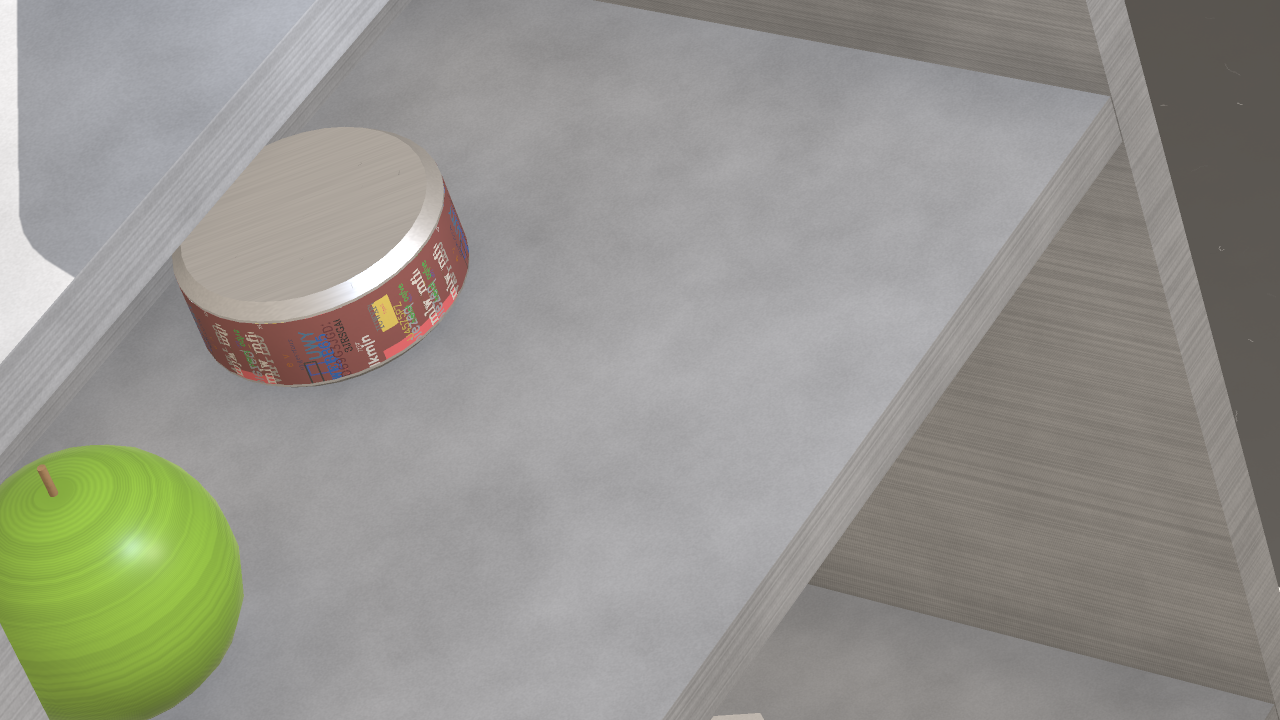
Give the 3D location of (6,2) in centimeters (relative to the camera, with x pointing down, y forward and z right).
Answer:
(-8.5, 117.0, -15.1)

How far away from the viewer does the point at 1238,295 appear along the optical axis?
71.28 inches

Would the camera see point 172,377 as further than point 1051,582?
No

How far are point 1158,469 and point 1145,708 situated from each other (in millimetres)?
108

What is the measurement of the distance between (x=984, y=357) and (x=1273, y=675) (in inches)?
5.92

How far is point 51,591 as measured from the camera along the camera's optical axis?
1.327 metres

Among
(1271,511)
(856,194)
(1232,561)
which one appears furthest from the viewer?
(1271,511)

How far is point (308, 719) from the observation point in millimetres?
1358

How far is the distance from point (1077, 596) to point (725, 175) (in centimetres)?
24.8

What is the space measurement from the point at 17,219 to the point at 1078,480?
1.893 feet

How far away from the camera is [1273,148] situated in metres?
1.865

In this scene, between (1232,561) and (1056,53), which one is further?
(1232,561)

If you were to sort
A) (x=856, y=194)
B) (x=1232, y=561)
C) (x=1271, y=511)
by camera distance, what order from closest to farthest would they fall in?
(x=856, y=194) < (x=1232, y=561) < (x=1271, y=511)

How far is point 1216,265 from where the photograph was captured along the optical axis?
5.990 ft

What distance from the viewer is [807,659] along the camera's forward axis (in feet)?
5.602

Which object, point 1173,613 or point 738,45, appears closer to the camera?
point 738,45

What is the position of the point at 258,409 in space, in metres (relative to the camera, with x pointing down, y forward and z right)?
(0.015, 1.460, -0.113)

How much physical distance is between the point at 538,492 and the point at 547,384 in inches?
1.77

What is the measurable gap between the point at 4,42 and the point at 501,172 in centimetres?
37.0

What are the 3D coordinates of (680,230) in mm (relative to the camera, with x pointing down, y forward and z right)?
(-39, 1468, 12)

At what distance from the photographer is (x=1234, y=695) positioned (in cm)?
164.1

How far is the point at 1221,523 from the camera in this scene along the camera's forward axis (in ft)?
5.181

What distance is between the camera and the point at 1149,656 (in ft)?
5.424
